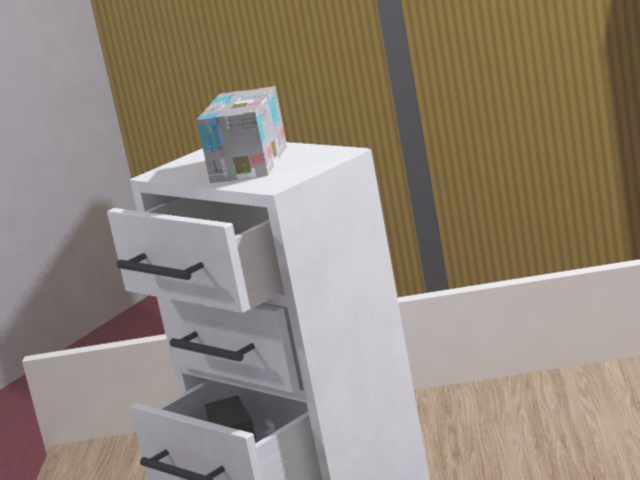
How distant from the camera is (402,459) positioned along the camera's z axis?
6.325 feet

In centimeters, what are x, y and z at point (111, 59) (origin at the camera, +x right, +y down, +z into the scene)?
(-72.3, -62.6, 533.9)

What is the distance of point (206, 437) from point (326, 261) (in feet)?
0.827

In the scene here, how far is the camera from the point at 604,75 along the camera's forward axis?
4.373m

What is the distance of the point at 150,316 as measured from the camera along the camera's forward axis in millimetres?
5376

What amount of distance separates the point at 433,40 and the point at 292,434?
295.4cm

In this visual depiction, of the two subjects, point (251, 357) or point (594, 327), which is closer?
point (251, 357)

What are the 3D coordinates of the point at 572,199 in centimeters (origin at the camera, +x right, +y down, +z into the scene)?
(75.0, -12.0, 457.4)

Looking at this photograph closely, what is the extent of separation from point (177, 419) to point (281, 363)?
150 mm

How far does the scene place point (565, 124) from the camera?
449.5cm

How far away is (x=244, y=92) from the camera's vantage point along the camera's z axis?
1885 millimetres

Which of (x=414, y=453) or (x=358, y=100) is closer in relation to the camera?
(x=414, y=453)

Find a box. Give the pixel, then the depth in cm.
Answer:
(242, 134), 179.2 cm

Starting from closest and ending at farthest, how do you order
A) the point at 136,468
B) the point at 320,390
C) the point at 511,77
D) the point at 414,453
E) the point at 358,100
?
the point at 320,390, the point at 414,453, the point at 136,468, the point at 511,77, the point at 358,100

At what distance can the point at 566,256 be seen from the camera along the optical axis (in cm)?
465.7

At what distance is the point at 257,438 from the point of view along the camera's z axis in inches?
78.50

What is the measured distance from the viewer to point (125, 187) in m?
5.470

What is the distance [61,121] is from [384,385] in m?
3.481
